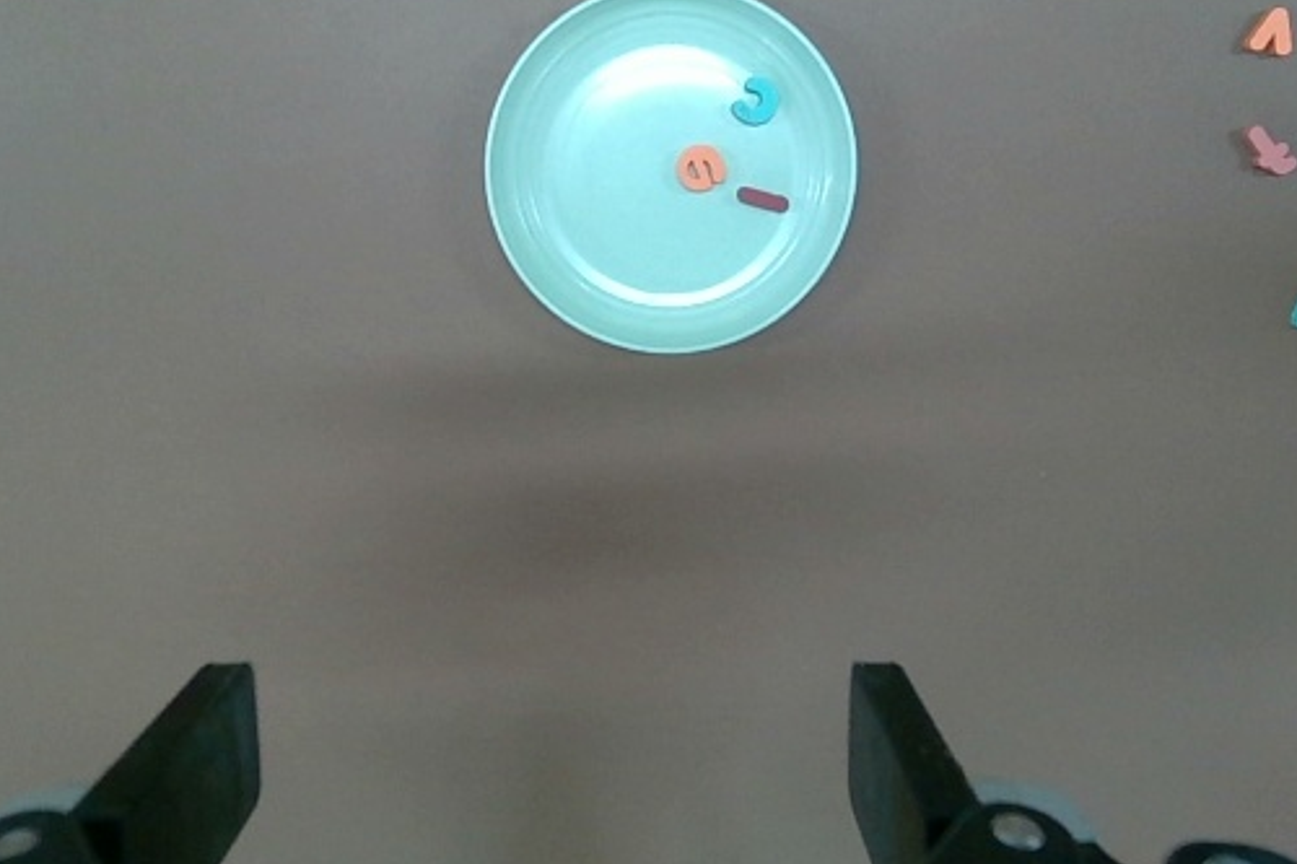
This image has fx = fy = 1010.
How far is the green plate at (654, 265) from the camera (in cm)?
53.8
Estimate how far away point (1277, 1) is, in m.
0.540
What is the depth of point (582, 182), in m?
0.553
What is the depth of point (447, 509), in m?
0.593
